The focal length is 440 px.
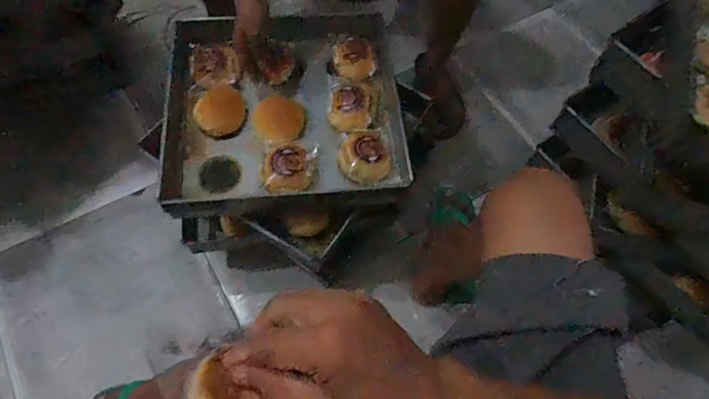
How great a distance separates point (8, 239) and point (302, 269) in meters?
0.647

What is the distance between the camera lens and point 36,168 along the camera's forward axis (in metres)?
1.028

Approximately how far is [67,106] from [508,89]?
45.42 inches

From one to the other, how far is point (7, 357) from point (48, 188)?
38.2cm

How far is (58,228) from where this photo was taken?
3.199ft

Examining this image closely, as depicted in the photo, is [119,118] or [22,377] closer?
[22,377]

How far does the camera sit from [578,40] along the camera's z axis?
108.5cm

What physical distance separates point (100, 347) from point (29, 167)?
1.525ft

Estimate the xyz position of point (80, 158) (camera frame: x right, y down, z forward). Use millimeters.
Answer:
(-675, -101, 1091)

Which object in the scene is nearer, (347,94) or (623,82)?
(623,82)

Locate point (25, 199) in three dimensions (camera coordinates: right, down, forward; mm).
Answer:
(-745, 1, 1001)

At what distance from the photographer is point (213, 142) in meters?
0.835

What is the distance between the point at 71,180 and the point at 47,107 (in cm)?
17.8

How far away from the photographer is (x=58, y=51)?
104.1cm

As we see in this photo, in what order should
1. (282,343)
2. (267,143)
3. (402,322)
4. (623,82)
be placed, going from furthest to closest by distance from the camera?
1. (402,322)
2. (267,143)
3. (623,82)
4. (282,343)

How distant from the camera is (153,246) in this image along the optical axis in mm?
935

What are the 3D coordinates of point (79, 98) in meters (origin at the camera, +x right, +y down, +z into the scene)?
(-0.674, -0.248, 1.083)

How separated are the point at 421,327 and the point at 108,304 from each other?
0.639m

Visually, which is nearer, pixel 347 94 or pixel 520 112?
pixel 347 94

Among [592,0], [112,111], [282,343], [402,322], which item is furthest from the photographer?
[112,111]

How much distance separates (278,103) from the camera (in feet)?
2.870

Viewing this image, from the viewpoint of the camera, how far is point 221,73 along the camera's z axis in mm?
880

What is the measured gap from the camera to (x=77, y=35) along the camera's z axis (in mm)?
1054
